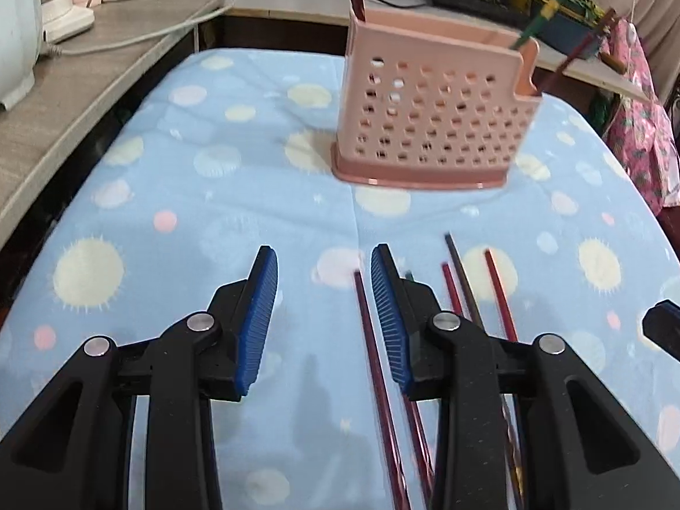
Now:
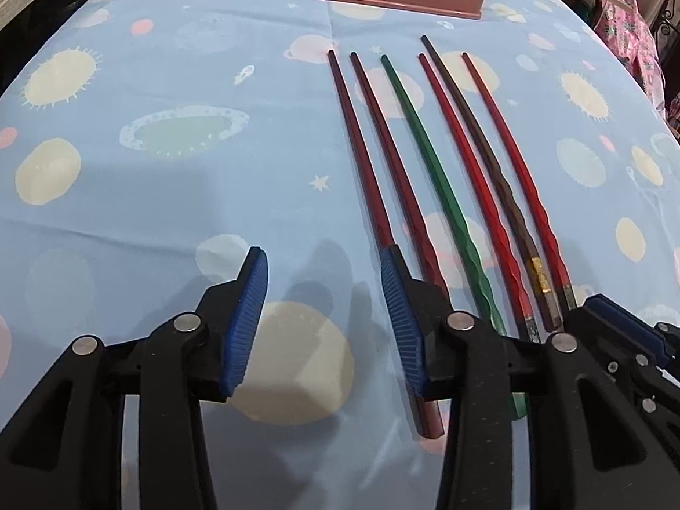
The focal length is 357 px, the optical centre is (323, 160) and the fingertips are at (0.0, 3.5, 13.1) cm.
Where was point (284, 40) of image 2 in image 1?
[311, 255]
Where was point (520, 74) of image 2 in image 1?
[539, 261]
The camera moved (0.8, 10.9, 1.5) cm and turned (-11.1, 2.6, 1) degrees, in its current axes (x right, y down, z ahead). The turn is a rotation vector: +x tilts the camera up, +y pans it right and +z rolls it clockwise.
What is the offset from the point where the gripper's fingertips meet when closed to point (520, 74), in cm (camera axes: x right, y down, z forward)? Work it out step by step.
Same point in image 1: (539, 261)
Lens distortion: too large to triangulate
Estimated depth ≈ 27.3 cm
Right of the camera ≈ 17.4 cm
Down from the camera ≈ -7.6 cm
Offset = (right, down, depth) − fingertips = (17.4, -7.6, 27.3) − (0.0, 3.5, 13.1) = (17.4, -11.1, 14.2) cm
Would the fingertips close on that exact spot? no
